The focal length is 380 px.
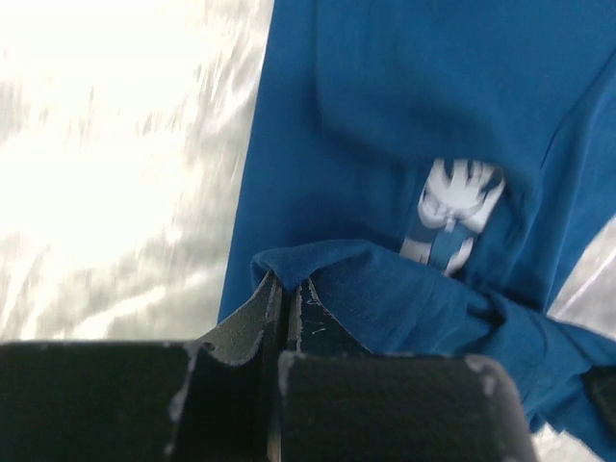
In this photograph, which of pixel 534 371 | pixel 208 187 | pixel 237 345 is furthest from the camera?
pixel 534 371

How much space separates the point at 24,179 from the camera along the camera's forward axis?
6.41 inches

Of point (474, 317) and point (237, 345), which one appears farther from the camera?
point (474, 317)

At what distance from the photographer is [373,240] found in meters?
0.208

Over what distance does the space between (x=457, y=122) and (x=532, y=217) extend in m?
0.076

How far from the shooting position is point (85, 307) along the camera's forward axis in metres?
0.189

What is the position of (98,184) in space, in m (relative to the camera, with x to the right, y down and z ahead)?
(-0.095, -0.022, 0.170)

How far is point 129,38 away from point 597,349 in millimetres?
274

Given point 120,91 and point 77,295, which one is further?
point 77,295

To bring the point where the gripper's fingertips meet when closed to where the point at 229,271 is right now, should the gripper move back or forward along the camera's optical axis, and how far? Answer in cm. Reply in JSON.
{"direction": "forward", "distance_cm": 4.8}

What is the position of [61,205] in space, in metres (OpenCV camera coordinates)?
(-0.112, -0.013, 0.170)

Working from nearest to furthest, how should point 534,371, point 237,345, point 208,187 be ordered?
point 237,345, point 208,187, point 534,371

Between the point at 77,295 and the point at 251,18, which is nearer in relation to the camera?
the point at 251,18

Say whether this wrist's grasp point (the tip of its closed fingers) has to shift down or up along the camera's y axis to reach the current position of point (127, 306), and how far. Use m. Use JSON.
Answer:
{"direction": "down", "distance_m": 0.020}

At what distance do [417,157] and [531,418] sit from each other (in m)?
0.173

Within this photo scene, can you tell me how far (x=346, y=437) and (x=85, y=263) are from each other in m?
0.188

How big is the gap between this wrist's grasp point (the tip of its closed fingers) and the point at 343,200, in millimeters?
64

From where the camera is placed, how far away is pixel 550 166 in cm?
20.9

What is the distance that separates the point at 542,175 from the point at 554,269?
58 mm

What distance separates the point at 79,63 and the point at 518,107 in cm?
20.9

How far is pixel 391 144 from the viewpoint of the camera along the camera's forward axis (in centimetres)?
18.8

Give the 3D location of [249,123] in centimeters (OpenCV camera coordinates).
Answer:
(-2.6, -5.1, 17.5)

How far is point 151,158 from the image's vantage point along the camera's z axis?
17.1cm

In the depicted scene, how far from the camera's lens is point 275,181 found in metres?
0.186

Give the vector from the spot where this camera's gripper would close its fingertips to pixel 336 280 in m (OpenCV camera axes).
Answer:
(0.019, 0.003, 0.019)

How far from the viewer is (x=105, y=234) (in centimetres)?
17.8

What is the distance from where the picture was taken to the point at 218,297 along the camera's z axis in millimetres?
203
